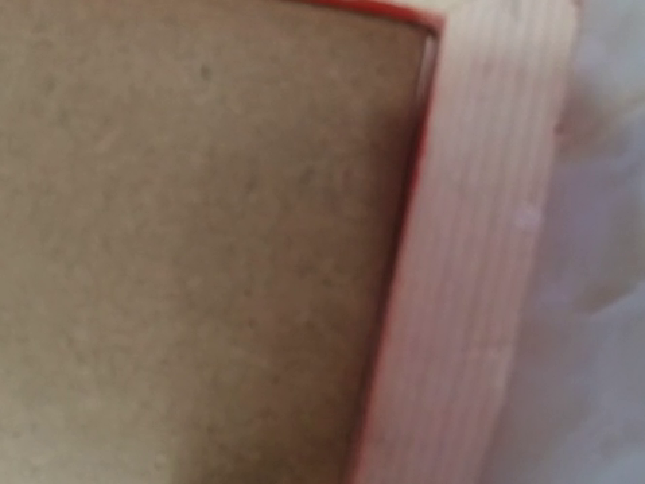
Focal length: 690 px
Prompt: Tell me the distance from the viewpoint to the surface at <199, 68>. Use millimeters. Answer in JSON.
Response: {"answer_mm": 85}

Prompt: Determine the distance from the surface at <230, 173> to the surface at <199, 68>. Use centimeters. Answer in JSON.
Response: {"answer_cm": 1.4}

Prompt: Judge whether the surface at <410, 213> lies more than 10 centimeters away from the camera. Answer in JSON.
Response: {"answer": false}

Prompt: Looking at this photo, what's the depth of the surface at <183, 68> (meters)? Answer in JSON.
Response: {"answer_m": 0.085}

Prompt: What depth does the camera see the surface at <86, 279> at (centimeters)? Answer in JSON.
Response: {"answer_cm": 9.0}

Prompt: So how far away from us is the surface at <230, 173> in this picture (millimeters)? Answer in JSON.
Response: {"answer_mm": 87}

